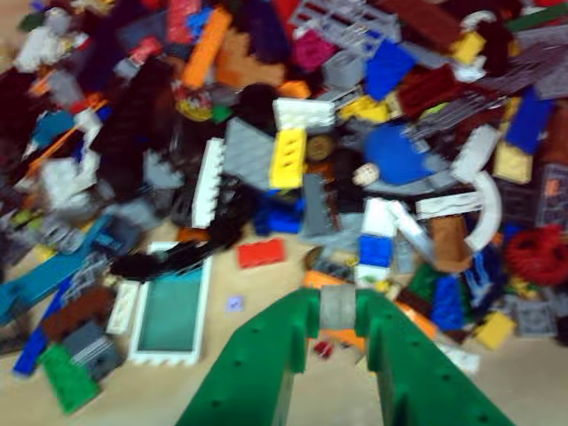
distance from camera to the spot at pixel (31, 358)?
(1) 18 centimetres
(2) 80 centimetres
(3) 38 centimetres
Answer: 1
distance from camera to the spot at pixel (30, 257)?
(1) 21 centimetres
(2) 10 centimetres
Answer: 1
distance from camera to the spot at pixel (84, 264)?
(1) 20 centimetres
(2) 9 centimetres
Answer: 1
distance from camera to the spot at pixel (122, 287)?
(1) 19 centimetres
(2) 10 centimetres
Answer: 1
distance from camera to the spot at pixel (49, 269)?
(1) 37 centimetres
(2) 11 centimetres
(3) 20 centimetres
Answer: 3
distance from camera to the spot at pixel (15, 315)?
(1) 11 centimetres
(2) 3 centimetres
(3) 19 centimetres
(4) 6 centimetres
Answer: 3
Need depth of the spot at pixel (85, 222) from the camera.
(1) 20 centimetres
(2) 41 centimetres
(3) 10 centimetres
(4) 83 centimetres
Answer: 1
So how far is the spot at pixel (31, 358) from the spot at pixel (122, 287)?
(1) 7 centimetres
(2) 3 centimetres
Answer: 1
